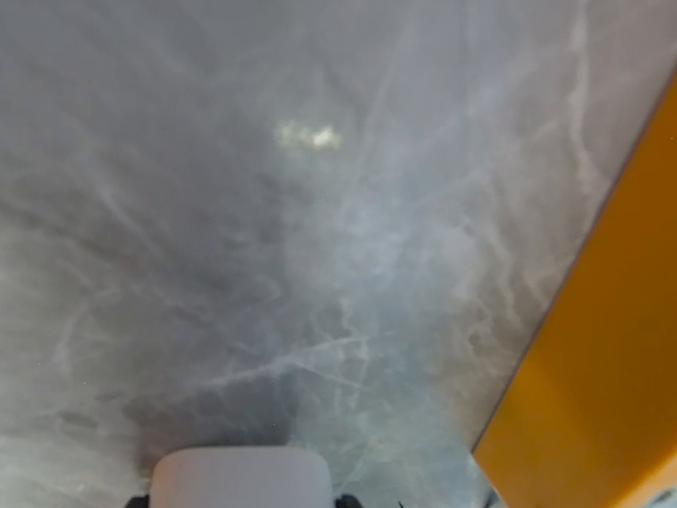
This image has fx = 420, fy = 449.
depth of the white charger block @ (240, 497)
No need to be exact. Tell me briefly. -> Approximately 8cm.
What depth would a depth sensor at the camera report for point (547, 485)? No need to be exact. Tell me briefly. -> Roughly 11cm.
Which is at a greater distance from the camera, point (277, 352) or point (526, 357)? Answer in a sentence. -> Point (526, 357) is deeper.
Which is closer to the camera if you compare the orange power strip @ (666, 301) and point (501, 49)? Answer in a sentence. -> I'd say point (501, 49).
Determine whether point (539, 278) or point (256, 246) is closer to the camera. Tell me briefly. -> Closer: point (256, 246)
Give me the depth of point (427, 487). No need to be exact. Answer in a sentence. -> It's 15cm away.
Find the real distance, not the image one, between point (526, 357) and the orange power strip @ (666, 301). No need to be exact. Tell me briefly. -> approx 4cm
